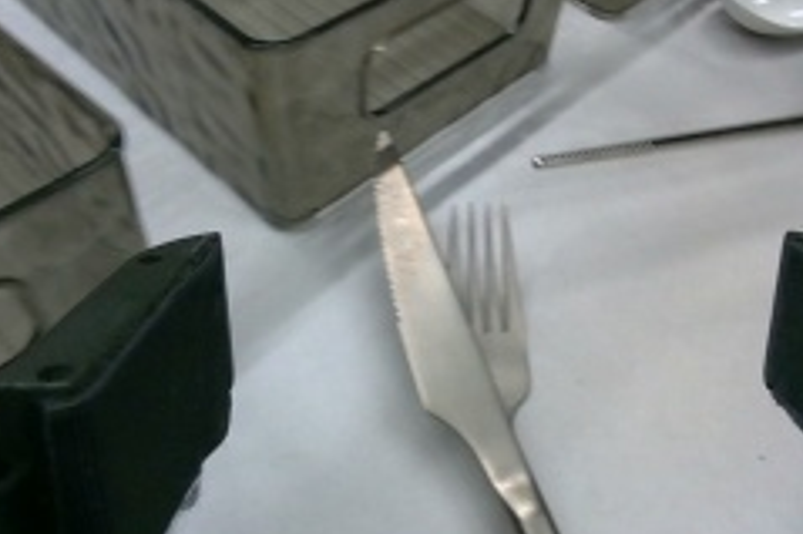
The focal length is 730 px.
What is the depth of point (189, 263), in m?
0.09
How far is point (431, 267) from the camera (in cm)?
21.6
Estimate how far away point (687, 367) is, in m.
0.23
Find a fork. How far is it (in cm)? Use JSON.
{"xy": [482, 260], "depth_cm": 24.6}
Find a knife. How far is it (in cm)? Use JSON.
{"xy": [461, 401], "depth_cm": 19.4}
